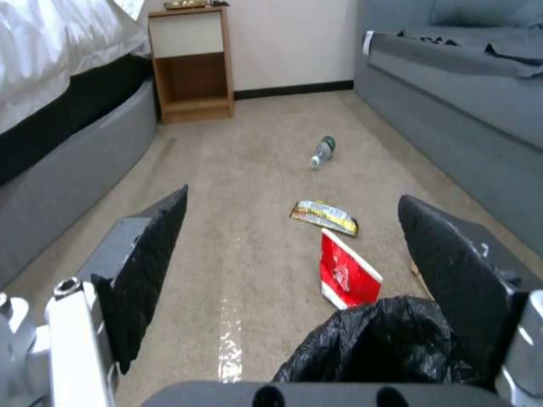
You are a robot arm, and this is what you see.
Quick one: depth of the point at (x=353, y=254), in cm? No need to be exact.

58 cm.

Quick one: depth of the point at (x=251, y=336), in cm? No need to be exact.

55 cm.

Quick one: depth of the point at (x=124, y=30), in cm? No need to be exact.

117 cm.

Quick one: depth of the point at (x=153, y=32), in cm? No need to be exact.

141 cm.

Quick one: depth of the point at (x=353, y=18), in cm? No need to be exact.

177 cm.

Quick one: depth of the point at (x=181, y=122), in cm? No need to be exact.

160 cm.

